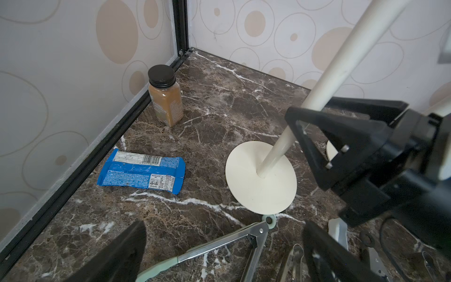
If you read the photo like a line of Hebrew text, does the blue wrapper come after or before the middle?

After.

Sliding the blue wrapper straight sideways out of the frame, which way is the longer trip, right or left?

Right.

